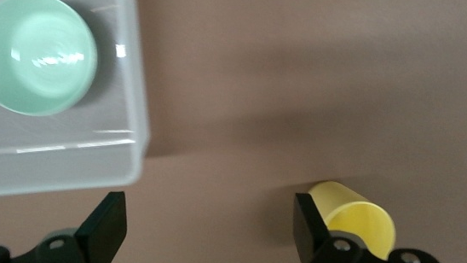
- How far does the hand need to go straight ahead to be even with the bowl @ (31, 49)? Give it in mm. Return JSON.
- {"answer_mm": 204}
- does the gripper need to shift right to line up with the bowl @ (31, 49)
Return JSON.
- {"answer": false}
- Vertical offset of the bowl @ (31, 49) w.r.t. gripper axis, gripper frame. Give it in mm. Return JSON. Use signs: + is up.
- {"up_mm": 91}
